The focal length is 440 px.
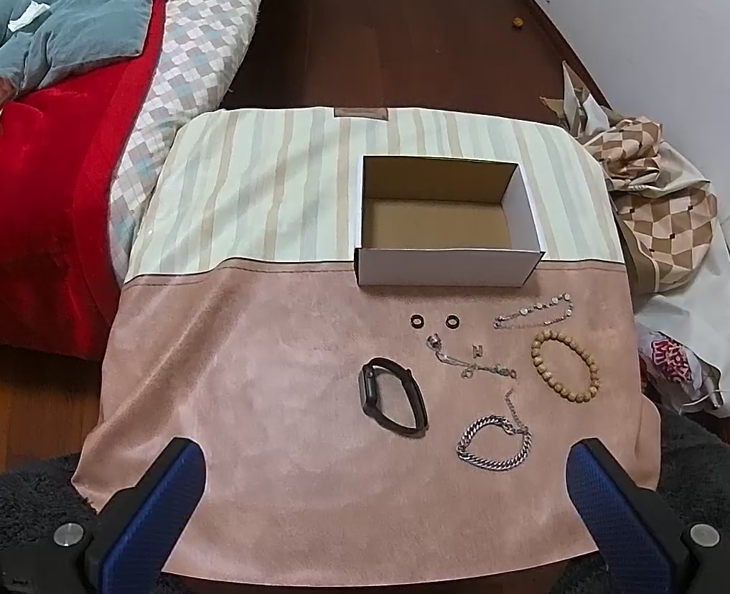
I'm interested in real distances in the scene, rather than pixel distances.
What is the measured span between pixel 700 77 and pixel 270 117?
1013 millimetres

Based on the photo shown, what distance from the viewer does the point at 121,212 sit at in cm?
47.7

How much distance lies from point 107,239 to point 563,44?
171.7cm

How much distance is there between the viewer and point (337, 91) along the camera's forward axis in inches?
50.55

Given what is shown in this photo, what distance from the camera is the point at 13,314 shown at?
21.77 inches

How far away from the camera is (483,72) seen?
136.3cm

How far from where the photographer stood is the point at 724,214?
76.3 centimetres

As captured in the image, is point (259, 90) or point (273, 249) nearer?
point (273, 249)

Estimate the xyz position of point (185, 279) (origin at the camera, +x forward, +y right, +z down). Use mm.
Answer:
(451, -195, -20)

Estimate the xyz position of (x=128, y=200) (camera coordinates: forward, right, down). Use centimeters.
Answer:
(48.3, -29.5, -12.2)

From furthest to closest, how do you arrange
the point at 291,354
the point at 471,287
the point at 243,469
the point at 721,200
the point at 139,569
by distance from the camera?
the point at 721,200 → the point at 471,287 → the point at 291,354 → the point at 243,469 → the point at 139,569

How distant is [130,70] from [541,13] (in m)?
1.730

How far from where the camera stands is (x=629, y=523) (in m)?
0.073

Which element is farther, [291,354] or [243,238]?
[243,238]

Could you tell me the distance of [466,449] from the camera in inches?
14.96

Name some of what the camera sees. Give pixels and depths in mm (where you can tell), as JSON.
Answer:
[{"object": "cloth-covered table", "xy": [265, 400], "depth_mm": 397}, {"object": "looped rubbery band", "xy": [392, 396]}, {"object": "heavy silver curb-link bracelet", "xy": [493, 444]}, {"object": "open rectangular box", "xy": [446, 218], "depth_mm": 494}]

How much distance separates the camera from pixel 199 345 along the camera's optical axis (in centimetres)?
41.3

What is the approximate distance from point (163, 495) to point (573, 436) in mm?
399
